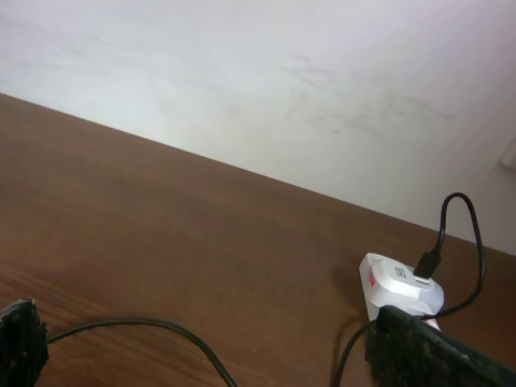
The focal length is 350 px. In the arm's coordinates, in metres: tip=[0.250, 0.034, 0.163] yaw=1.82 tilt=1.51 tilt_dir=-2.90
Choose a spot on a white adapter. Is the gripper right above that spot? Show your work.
White adapter: at (410, 291)
Where the gripper would land: below the picture
Error right in the picture ≈ 0.223 m
Error up in the picture ≈ 0.185 m
Picture right, in the arm's axes = (cos(yaw), sin(yaw)) = (cos(1.82), sin(1.82)) = (-0.247, 0.969)
Picture up, in the arm's axes = (-sin(yaw), cos(yaw)) = (-0.969, -0.247)
Move = error right × picture right + error up × picture up = 0.223 × (-0.247, 0.969) + 0.185 × (-0.969, -0.247) = (-0.234, 0.170) m
Goal = tip + move = (0.250, 0.034) + (-0.234, 0.170) = (0.016, 0.204) m
Distance to move = √((-0.234)² + 0.170²) = 0.289 m
Lined up (within 0.02 m)? 0.289 ≥ 0.02, so no
